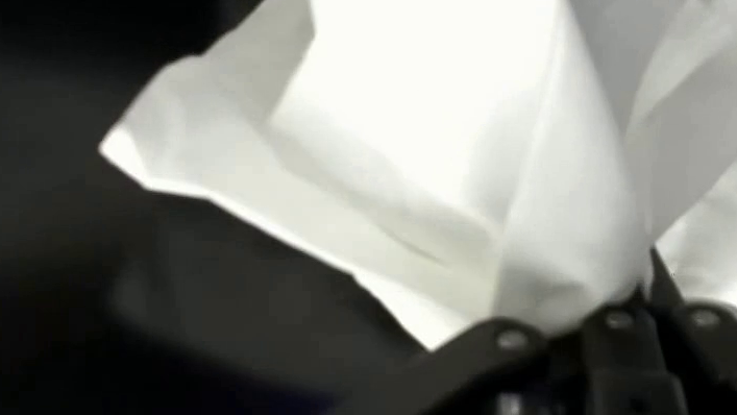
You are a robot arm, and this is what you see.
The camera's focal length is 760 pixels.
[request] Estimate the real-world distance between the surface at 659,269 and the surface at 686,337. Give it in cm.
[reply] approximately 2.7 centimetres
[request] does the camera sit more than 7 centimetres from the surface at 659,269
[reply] yes
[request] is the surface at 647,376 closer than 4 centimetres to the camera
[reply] no
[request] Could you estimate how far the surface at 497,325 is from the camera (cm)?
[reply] approximately 12.0 centimetres
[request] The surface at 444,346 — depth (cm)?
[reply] approximately 11.8 centimetres
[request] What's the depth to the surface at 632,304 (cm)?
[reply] approximately 12.9 centimetres
